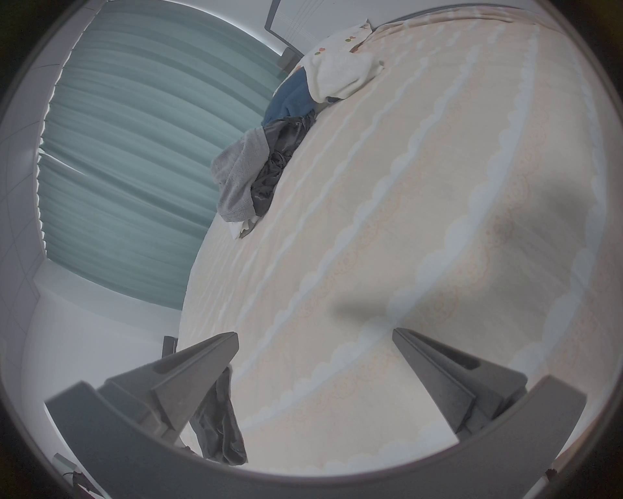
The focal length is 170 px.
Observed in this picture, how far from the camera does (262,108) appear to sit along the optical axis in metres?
1.115

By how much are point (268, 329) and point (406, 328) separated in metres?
0.159

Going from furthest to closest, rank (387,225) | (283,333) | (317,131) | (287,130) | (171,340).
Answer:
1. (171,340)
2. (287,130)
3. (317,131)
4. (283,333)
5. (387,225)

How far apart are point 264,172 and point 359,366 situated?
1.190 ft

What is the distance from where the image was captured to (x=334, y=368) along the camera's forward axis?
112 millimetres

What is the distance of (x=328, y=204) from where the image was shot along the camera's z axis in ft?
0.611

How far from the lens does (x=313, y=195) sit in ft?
0.710

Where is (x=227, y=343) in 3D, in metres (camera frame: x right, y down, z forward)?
(-0.044, 0.050, 0.077)

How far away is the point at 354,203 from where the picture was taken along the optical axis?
0.157m

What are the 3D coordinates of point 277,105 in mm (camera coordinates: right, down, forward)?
(-78, -333, 309)

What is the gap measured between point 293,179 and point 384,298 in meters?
0.256

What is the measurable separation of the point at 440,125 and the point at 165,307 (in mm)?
3175

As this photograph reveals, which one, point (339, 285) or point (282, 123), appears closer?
point (339, 285)

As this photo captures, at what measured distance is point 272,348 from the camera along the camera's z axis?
17.5 centimetres

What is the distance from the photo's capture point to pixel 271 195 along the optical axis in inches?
12.77

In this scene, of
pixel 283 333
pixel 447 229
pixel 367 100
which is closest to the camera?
pixel 447 229

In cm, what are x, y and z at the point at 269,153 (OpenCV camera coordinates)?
(-9.0, -20.5, 32.2)

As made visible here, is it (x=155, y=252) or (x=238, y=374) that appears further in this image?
(x=155, y=252)

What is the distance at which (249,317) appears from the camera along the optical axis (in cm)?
23.6

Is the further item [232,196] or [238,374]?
[232,196]

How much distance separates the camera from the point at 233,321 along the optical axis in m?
0.274

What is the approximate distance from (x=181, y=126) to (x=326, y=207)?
1606mm

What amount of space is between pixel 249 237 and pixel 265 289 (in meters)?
0.166
